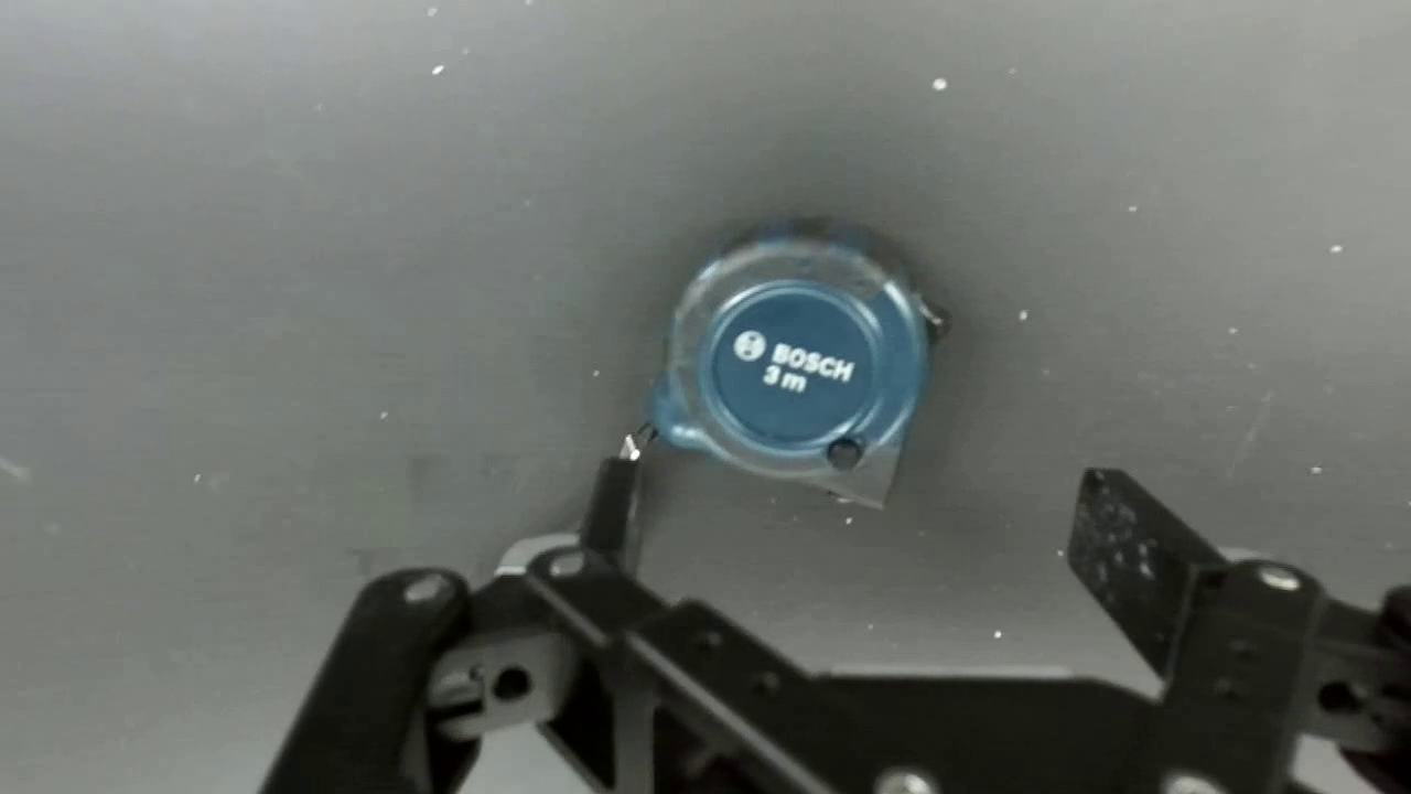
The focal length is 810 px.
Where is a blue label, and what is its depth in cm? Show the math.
Location: (790, 362)
Edge pixels: (719, 398), (863, 332)
Size in pixels = sqrt((863 - 719)^2 + (398 - 332)^2) = 158 px
True size ≈ 3.6 cm
Depth = focal length * true size / size in pixels = 810 * 3.6 / 158 = 18.5 cm
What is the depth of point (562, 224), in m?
0.211
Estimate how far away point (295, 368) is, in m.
0.235
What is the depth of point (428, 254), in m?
0.218
